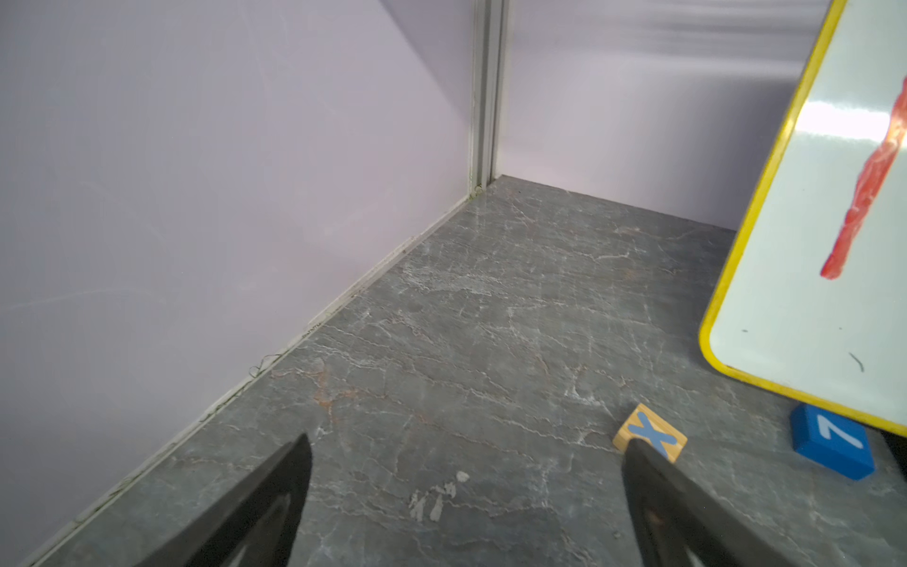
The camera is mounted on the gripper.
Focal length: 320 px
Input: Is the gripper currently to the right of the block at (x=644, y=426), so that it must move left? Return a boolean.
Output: False
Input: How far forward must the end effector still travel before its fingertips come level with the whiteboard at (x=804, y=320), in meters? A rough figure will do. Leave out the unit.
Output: 0.10
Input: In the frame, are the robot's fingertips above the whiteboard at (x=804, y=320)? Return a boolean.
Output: False
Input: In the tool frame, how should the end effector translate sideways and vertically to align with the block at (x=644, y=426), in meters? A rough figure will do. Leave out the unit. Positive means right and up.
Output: (0.12, -0.08)
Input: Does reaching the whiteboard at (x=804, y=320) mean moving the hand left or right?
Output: right
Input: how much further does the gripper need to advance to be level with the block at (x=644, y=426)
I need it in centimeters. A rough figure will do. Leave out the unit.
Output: 8
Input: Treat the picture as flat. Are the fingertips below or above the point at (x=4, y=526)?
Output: Above
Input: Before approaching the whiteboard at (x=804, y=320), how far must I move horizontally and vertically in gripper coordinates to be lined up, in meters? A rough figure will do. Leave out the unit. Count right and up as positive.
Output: (0.22, -0.02)
